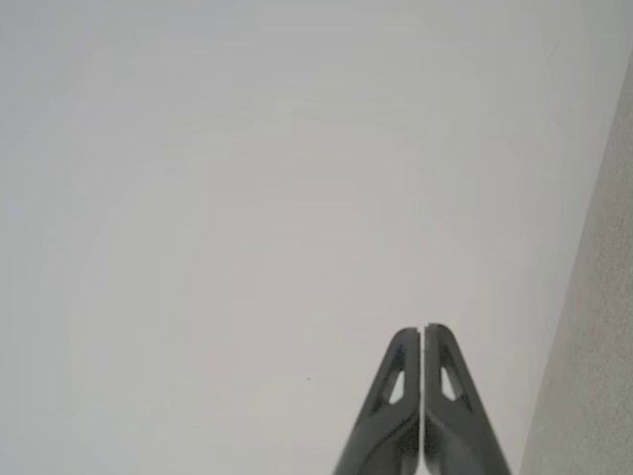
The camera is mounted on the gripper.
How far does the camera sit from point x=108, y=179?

~65.9 cm

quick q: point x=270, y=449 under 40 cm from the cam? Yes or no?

no

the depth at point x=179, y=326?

~73.8 cm

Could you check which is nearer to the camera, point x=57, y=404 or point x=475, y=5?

point x=475, y=5

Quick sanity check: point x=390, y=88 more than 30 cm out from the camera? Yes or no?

yes

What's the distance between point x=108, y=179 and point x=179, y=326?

~22.7 cm

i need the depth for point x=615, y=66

~46.9 cm

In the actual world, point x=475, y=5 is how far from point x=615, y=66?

~16.8 cm

